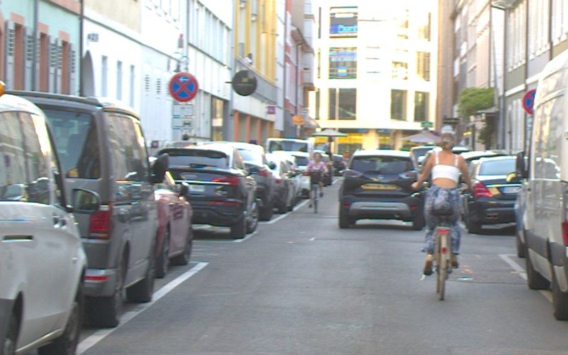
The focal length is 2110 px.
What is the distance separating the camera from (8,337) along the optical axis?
11.2 meters

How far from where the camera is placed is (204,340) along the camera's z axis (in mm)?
17731

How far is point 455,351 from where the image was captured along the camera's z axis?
17.0m

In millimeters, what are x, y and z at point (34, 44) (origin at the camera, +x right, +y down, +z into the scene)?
(-4103, -2170, 34662)

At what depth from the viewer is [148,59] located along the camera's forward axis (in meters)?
49.7

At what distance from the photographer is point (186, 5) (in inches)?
2345

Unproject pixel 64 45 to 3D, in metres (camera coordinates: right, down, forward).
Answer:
(-3.89, -2.32, 37.43)

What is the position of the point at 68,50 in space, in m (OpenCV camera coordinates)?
(-3.84, -2.24, 37.46)

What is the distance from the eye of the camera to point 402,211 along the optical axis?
137ft

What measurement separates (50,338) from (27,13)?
20806mm

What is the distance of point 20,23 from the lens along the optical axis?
107 feet

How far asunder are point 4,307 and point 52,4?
24827 millimetres

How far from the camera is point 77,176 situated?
1453cm

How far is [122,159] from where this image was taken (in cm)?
1767
